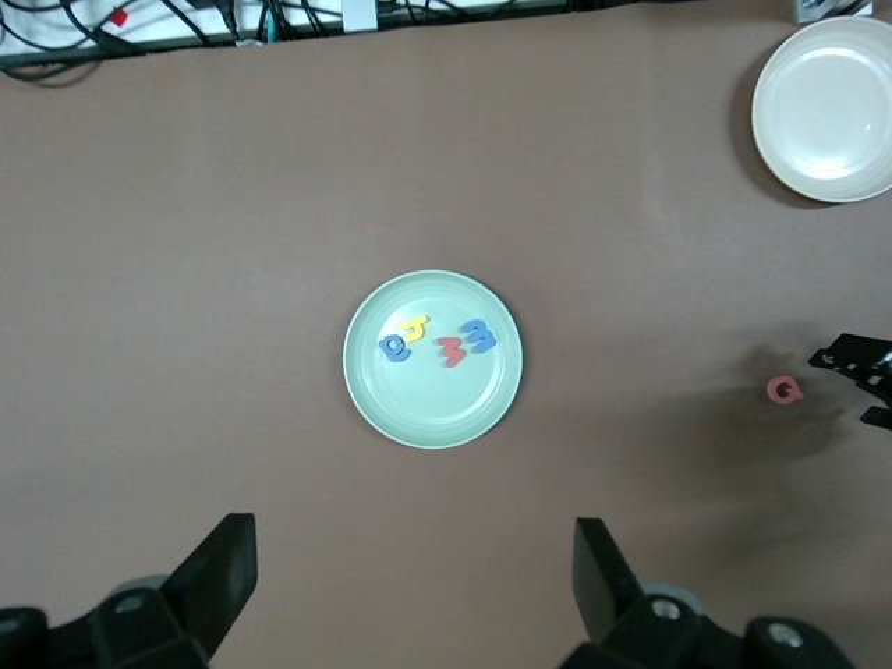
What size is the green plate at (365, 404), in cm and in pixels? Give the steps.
Physical size ≈ 20.2 cm
Opposite edges: (342, 360), (523, 360)
Apparent size = 523 - 342 = 181 px
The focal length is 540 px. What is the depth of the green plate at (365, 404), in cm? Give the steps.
Distance from the camera = focal length × physical size / apparent size = 540 × 20.2 / 181 = 60.3 cm
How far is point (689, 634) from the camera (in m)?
0.098
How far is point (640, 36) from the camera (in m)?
0.609
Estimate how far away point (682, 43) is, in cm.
60.9
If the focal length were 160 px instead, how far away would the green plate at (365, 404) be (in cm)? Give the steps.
Distance from the camera = focal length × physical size / apparent size = 160 × 20.2 / 181 = 17.9 cm
